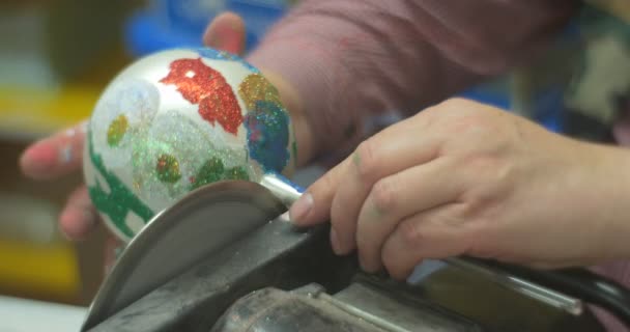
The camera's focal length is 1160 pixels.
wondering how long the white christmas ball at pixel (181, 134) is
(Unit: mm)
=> 96
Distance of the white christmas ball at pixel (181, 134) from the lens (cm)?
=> 52.6
